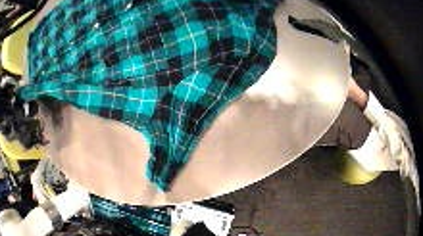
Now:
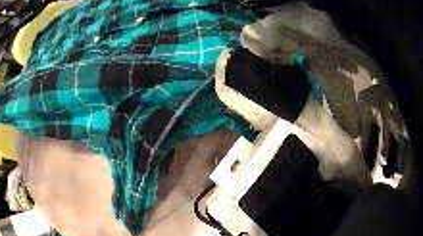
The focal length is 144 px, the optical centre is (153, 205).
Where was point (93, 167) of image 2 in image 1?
[121, 128]
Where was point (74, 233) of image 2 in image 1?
[113, 189]
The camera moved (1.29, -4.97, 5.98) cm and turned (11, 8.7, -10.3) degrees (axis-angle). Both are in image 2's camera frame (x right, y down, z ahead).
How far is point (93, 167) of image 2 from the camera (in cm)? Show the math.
Match in image 1: (121, 128)
Lens distortion: too large to triangulate
Depth by eye ≈ 19.6 cm
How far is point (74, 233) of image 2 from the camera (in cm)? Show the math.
Match in image 1: (113, 189)
Lens distortion: too large to triangulate
Depth by eye ≈ 25.9 cm
